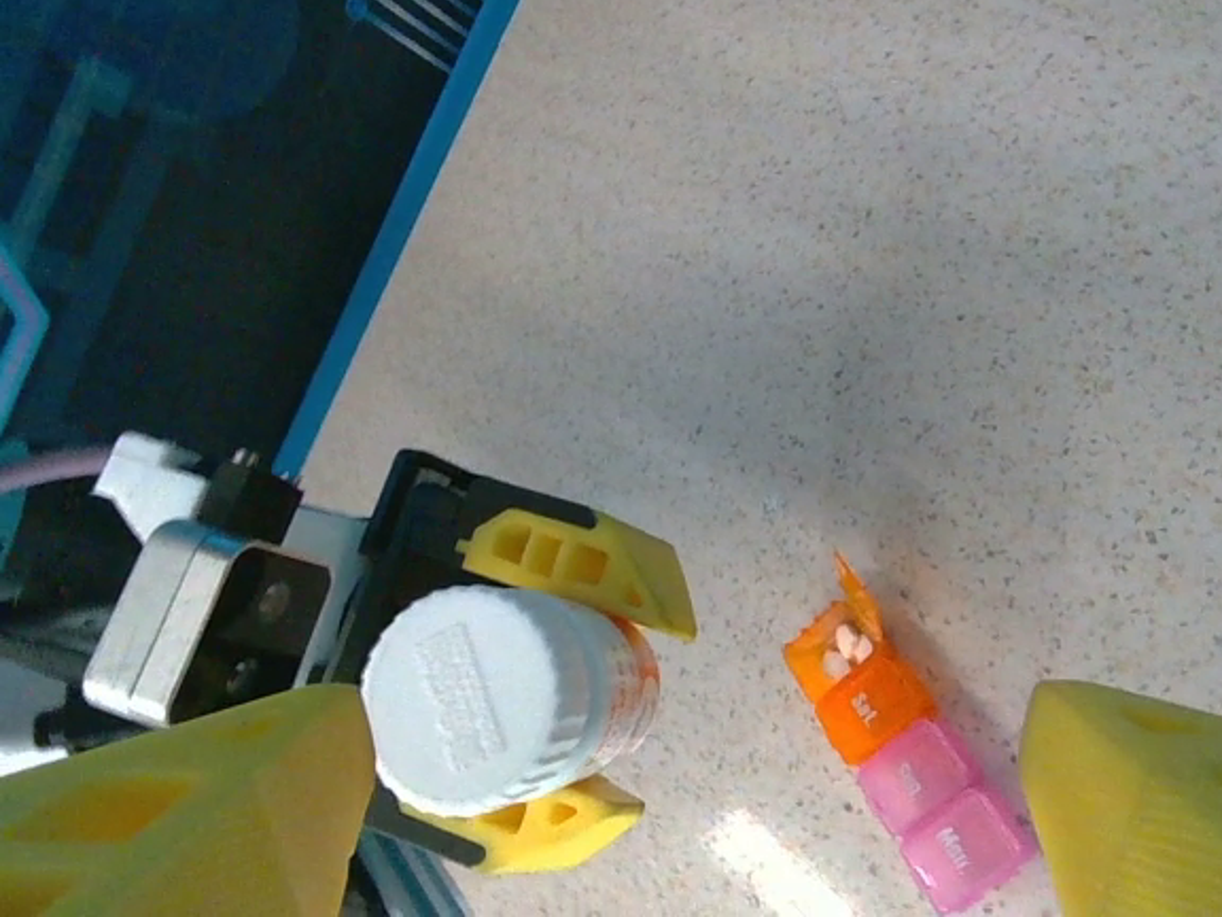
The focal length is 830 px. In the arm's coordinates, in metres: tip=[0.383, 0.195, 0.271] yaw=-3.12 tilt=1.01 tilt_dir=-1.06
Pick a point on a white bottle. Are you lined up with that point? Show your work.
White bottle: at (501, 693)
Spot straight below the gripper: (1151, 737)
Offset right in the image: about -0.064 m
Offset up in the image: about 0.007 m
Image right, in the arm's axes = (cos(yaw), sin(yaw)) = (cos(-3.12), sin(-3.12)) = (-1.000, -0.022)
Image up, in the arm's axes = (-sin(yaw), cos(yaw)) = (0.022, -1.000)
Move = offset right * image right + offset up * image up = -0.064 * (-1.000, -0.022) + 0.007 * (0.022, -1.000) = (0.064, -0.006) m
Goal = tip + move = (0.383, 0.195) + (0.064, -0.006) = (0.447, 0.189) m
Length of the move = sqrt(0.064^2 + (-0.006)^2) = 0.064 m
Lined up (within 0.02 m)? 0.064 >= 0.02, so no
